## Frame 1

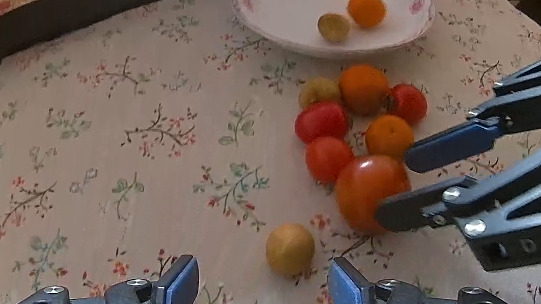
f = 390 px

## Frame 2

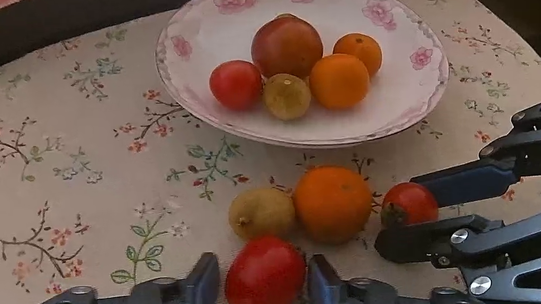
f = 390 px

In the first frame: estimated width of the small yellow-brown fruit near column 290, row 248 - 2.5 cm.
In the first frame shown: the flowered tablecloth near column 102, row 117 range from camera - 27.9 cm.
